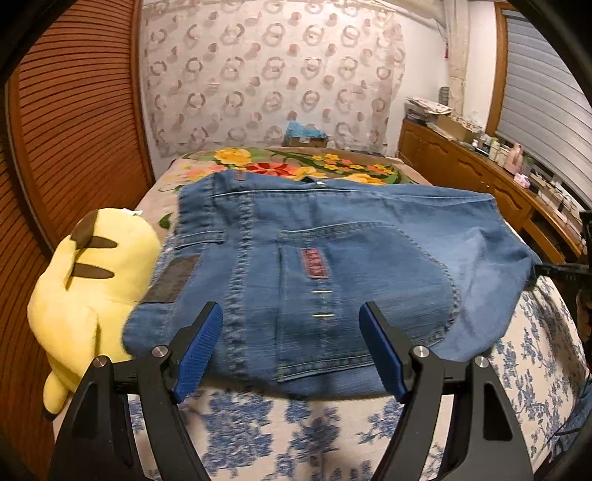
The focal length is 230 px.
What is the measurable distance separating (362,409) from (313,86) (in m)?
2.04

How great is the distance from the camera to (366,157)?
4.253 ft

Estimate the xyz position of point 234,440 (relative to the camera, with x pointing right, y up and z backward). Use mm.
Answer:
(-38, -126, -107)

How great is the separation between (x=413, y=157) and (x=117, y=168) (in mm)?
2187

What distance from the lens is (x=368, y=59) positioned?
4.468ft

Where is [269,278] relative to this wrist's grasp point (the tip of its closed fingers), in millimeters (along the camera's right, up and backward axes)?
(-16, 12, -40)

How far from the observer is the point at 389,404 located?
127 millimetres

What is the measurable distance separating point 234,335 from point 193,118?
1963 mm

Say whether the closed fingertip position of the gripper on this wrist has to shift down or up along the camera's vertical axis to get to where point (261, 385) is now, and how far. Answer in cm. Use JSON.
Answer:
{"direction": "down", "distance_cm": 5.3}

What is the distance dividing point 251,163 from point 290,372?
1050 mm

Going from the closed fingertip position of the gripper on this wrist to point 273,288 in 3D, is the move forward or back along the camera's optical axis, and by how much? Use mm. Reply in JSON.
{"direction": "forward", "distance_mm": 28}

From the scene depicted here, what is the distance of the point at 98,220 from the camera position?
32.0cm

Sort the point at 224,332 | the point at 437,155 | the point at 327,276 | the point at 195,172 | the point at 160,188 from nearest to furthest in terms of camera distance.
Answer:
1. the point at 224,332
2. the point at 327,276
3. the point at 160,188
4. the point at 195,172
5. the point at 437,155

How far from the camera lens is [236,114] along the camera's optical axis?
1609 mm

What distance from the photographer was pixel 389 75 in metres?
1.44

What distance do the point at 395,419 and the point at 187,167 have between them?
113.1cm

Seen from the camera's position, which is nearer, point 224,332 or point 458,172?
point 224,332

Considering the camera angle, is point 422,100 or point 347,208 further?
point 422,100

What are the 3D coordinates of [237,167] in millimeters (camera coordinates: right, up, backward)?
(-252, 375, -1000)

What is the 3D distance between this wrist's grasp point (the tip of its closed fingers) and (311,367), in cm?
4.3

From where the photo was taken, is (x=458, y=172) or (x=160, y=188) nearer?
(x=160, y=188)

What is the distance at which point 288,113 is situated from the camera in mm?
1684

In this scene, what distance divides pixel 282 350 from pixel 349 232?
140 mm

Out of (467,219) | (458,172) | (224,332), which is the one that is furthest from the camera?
(458,172)

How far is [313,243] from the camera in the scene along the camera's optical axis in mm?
217

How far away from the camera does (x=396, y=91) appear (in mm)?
1551

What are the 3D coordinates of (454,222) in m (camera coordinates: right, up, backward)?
(0.256, 0.041, -0.290)
